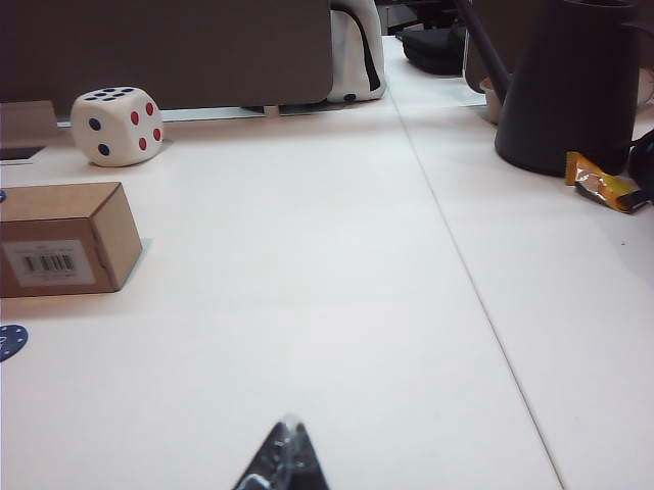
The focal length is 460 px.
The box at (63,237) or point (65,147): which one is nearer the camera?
The box at (63,237), it seems.
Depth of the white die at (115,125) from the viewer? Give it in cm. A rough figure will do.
56 centimeters.
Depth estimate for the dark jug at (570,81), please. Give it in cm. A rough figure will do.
Depth: 49 centimeters.
